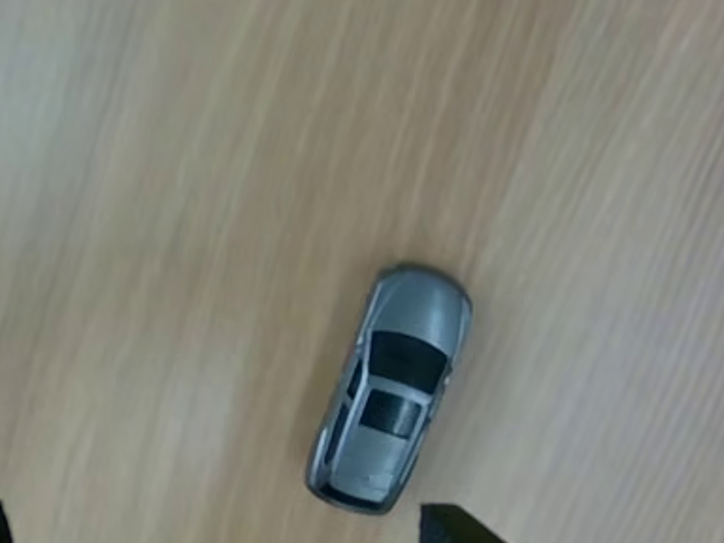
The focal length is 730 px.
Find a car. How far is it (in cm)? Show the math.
Location: (417, 315)
Edge pixels: (345, 508), (435, 270)
Apparent size = √((435 - 345)² + (508 - 270)²) = 254 px
Actual size ≈ 6.5 cm
Distance from the camera = focal length × actual size / apparent size = 730 × 6.5 / 254 = 18.7 cm
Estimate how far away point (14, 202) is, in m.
0.199
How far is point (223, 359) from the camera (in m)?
0.203
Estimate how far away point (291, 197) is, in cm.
19.4
